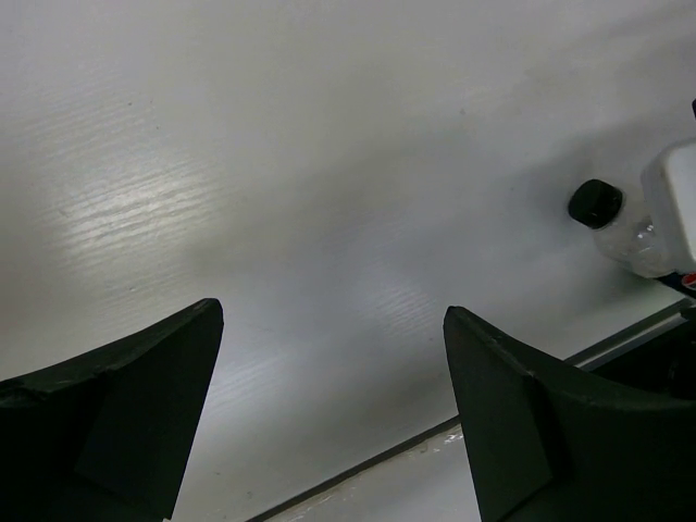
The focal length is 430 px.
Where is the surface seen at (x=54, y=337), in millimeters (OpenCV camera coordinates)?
(-160, 40, 231)

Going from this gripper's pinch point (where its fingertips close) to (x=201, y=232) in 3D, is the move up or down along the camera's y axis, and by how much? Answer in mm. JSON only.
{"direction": "up", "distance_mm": 35}

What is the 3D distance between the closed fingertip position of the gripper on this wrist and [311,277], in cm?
11.5

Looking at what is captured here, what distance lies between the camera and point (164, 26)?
0.226 meters

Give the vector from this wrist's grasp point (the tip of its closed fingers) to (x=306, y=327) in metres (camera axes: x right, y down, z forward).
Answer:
(-0.020, 0.022, 0.116)

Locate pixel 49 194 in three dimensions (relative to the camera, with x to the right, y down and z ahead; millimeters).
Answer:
(-157, -37, 222)

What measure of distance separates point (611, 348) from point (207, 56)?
1.140ft

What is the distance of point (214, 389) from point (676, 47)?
0.401 meters

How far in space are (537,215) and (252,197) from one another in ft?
0.638

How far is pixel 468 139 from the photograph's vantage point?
0.278 m

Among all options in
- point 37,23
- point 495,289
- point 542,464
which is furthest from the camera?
point 495,289

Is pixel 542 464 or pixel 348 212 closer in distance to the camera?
pixel 542 464

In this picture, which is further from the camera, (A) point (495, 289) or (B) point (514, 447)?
(A) point (495, 289)

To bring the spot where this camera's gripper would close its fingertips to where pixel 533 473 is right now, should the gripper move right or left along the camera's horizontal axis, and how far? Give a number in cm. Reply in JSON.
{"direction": "right", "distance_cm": 4.0}

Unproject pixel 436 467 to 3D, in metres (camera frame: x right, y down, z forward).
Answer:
(0.062, 0.142, 0.298)

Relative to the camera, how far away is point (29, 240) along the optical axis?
22.3 cm

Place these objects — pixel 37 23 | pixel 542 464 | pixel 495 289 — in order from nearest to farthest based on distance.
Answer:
pixel 542 464, pixel 37 23, pixel 495 289

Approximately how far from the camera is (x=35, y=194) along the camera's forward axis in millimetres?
221

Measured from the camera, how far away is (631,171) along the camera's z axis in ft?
1.028

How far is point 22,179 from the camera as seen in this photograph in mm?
218

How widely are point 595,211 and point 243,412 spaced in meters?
0.260

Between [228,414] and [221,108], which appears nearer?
[221,108]

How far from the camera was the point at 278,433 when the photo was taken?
0.269 m

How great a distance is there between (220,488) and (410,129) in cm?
25.4

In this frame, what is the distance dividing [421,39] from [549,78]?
96 mm

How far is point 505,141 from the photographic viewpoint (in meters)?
0.285

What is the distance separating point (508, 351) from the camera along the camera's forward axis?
98 mm
